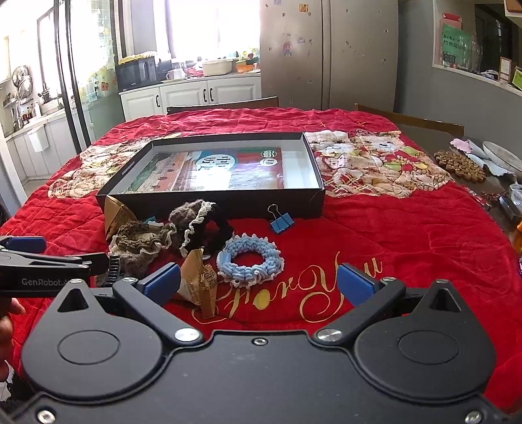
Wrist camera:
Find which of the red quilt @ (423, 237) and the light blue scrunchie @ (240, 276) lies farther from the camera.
The red quilt.
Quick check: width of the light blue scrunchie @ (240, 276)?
6.1 centimetres.
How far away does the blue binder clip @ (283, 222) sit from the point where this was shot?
29.2 centimetres.
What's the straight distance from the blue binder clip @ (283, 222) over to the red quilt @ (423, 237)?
18.5 centimetres.
